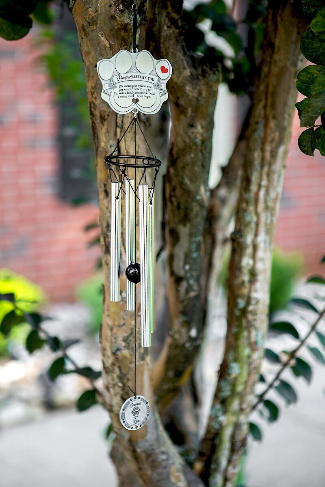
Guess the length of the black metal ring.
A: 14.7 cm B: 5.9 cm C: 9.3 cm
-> B
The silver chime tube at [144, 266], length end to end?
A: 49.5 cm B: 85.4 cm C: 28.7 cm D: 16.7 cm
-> D
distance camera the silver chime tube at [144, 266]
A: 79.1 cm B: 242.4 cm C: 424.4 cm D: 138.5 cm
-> A
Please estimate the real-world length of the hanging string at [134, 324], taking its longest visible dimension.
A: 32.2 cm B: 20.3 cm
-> A
